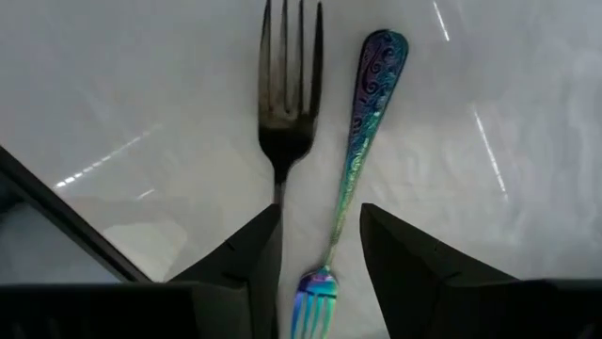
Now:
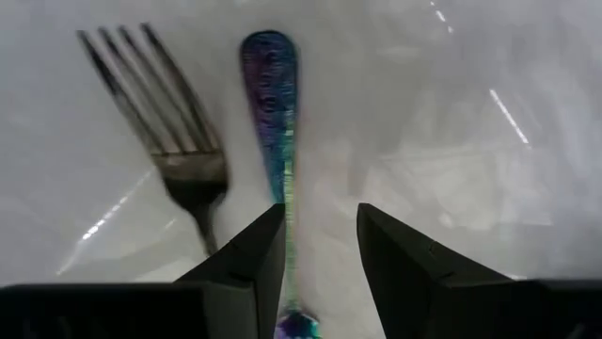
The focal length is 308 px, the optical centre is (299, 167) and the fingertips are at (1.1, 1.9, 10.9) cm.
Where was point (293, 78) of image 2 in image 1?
[398, 71]
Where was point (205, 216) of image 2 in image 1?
[285, 170]
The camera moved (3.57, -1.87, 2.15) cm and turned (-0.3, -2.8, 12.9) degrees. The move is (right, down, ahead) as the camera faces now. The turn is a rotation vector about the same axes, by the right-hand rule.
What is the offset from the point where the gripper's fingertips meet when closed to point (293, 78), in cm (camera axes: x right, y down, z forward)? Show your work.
In image 1: (398, 71)
Lens distortion: small
Without the rotation = (398, 71) rotated by (0.3, 2.8, -12.9) degrees = (390, 46)
Shift in x = 390 - 293 = 97 px
Pixels from centre = 390 - 299 = 91 px
Depth = (focal length × move right - pixels from centre × move ahead) / shift = (308 × 3.57 - 91 × 2.15) / 97 = (1099.56 - 195.65) / 97 = 903.91 / 97 = 9.3 cm
Right of the camera = (x - centre x) × depth / focal length = (293 - 299) × 9.3 / 308 = -0.2 cm
Down from the camera = (y - centre y) × depth / focal length = (78 - 167) × 9.3 / 308 = -2.7 cm
Offset = (right, down, depth) - fingertips = (-0.2, -2.7, 9.3) - (1.1, 1.9, 10.9) = (-1.3, -4.6, -1.6) cm
Between the fingers? no
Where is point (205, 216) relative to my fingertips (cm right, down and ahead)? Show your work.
In image 1: (285, 170)
Lens distortion: small
Without the rotation = (285, 170) rotated by (0.3, 2.8, -12.9) degrees = (301, 170)
Shift in x = 301 - 205 = 96 px
Pixels from centre = 301 - 299 = 2 px
Depth = (focal length × move right - pixels from centre × move ahead) / shift = (308 × 3.57 - 2 × 2.15) / 96 = (1099.56 - 4.3) / 96 = 1095.26 / 96 = 11.4 cm
Right of the camera = (x - centre x) × depth / focal length = (205 - 299) × 11.4 / 308 = -3.5 cm
Down from the camera = (y - centre y) × depth / focal length = (216 - 167) × 11.4 / 308 = 1.8 cm
Offset = (right, down, depth) - fingertips = (-3.5, 1.8, 11.4) - (1.1, 1.9, 10.9) = (-4.6, -0.1, 0.5) cm
Between the fingers? maybe
